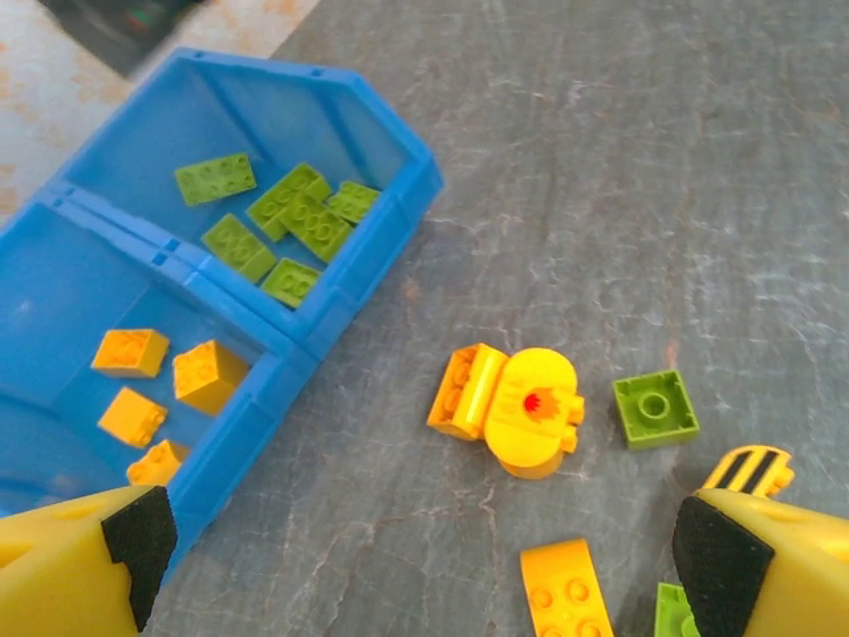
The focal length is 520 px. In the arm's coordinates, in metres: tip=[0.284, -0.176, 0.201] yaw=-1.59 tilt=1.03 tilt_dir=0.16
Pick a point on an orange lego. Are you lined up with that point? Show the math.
Orange lego: at (134, 417)
Going straight down, the gripper lands at: (542, 587)
Offset right in the picture ~ -0.269 m
Offset up in the picture ~ 0.114 m
Picture right, in the arm's axes = (cos(yaw), sin(yaw)) = (cos(-1.59), sin(-1.59)) = (-0.019, -1.000)
Picture up, in the arm's axes = (-sin(yaw), cos(yaw)) = (1.000, -0.019)
Move = offset right * picture right + offset up * picture up = -0.269 * (-0.019, -1.000) + 0.114 * (1.000, -0.019) = (0.119, 0.267) m
Goal = tip + move = (0.284, -0.176) + (0.119, 0.267) = (0.403, 0.091) m
Distance to move = sqrt(0.119**2 + 0.267**2) = 0.292 m
Lined up (within 0.02 m)? 0.292 >= 0.02, so no
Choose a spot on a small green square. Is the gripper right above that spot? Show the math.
Small green square: at (653, 401)
Going straight down, the gripper lands at: (542, 587)
Offset right in the picture ~ 0.064 m
Offset up in the picture ~ 0.081 m
Picture right, in the arm's axes = (cos(yaw), sin(yaw)) = (cos(-1.59), sin(-1.59)) = (-0.019, -1.000)
Picture up, in the arm's axes = (-sin(yaw), cos(yaw)) = (1.000, -0.019)
Move = offset right * picture right + offset up * picture up = 0.064 * (-0.019, -1.000) + 0.081 * (1.000, -0.019) = (0.080, -0.066) m
Goal = tip + move = (0.284, -0.176) + (0.080, -0.066) = (0.364, -0.242) m
Distance to move = sqrt(0.080**2 + (-0.066)**2) = 0.104 m
Lined up (within 0.02 m)? 0.104 >= 0.02, so no
